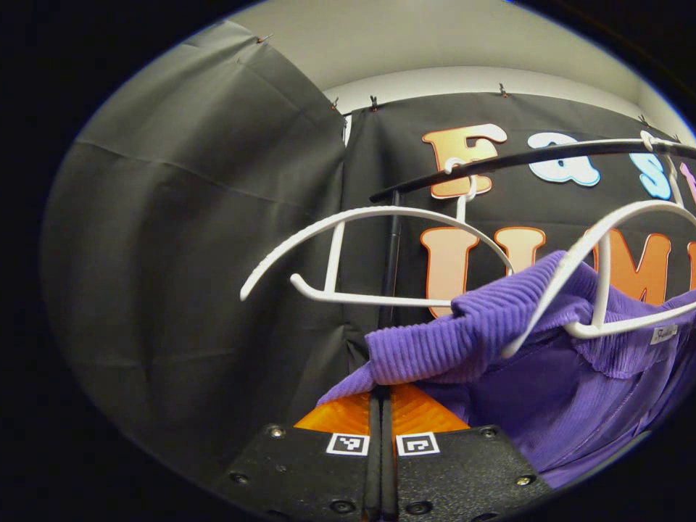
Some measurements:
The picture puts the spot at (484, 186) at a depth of 49.6 cm.
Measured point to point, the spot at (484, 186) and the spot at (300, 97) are 69.2 cm apart.
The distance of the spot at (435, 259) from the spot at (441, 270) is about 3.2 cm.
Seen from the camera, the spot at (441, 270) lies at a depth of 53.5 cm.
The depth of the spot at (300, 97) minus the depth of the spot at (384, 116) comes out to -17.2 cm.
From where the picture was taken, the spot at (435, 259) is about 54.2 cm away.
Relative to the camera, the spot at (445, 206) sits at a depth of 56.2 cm.
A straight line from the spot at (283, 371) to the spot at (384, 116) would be 106.2 cm long.
